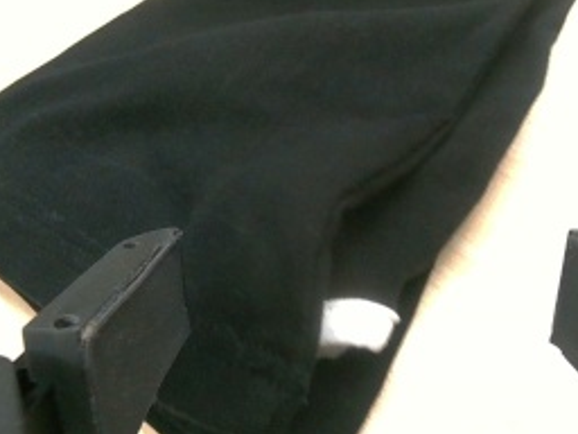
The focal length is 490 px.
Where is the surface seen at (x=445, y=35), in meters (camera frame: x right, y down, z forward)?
(0.055, -0.063, 0.168)

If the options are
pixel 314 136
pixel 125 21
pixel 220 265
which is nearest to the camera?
pixel 220 265

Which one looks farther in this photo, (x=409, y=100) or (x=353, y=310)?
(x=409, y=100)

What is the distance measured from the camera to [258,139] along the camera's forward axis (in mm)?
161

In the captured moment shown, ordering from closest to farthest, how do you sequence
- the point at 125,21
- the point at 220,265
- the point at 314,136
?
1. the point at 220,265
2. the point at 314,136
3. the point at 125,21

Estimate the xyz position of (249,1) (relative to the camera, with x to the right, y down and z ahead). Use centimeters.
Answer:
(-1.6, -8.7, 20.0)

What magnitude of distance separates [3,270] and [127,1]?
15.9cm

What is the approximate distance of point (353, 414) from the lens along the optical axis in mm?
125

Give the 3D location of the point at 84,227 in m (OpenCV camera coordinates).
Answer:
(-0.059, 0.003, 0.146)

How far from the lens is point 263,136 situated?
0.161m

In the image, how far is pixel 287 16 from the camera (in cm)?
17.9

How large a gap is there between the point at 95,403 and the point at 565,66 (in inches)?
7.74

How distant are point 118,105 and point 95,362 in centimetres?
12.7

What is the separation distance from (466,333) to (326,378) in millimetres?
42

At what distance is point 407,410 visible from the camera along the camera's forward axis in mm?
126

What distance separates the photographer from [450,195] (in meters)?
0.144

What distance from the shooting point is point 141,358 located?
76 millimetres

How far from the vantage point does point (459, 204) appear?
0.472ft

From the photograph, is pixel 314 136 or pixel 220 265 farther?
pixel 314 136

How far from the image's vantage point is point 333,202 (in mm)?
132

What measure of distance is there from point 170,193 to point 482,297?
98mm

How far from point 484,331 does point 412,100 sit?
0.250 feet

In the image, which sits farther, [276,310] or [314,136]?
[314,136]
